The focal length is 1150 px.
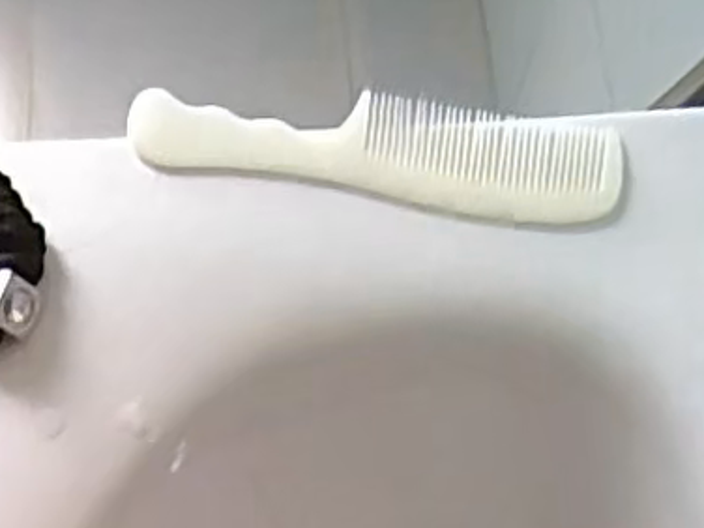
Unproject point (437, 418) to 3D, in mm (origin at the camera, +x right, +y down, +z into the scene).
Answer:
(39, 72, 534)

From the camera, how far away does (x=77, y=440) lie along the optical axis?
45.0 centimetres

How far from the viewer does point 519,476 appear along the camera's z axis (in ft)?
1.754

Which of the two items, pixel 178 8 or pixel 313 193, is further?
pixel 178 8

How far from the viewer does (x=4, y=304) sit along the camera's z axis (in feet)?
1.488

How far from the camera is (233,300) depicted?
488 mm

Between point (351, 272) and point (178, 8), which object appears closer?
point (351, 272)

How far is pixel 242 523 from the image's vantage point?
0.556 meters

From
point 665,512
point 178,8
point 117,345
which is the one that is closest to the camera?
point 117,345

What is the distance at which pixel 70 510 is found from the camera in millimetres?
459

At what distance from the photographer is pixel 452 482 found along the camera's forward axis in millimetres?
543

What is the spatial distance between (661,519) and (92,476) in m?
0.251

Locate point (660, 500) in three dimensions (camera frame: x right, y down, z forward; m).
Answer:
(0.138, 0.106, 0.517)

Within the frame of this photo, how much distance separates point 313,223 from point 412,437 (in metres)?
0.117

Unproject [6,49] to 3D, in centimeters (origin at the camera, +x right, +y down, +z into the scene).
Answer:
(-59.2, -36.7, 195.4)

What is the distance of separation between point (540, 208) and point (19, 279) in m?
0.221

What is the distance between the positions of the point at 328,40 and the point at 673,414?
4.390ft

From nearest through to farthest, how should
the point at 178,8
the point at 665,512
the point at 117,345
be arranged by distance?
the point at 117,345 < the point at 665,512 < the point at 178,8

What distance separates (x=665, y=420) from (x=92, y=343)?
249 mm

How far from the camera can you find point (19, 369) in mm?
459

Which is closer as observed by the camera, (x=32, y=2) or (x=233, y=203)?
(x=233, y=203)

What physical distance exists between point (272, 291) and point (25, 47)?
159.6 cm

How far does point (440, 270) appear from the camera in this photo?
497mm
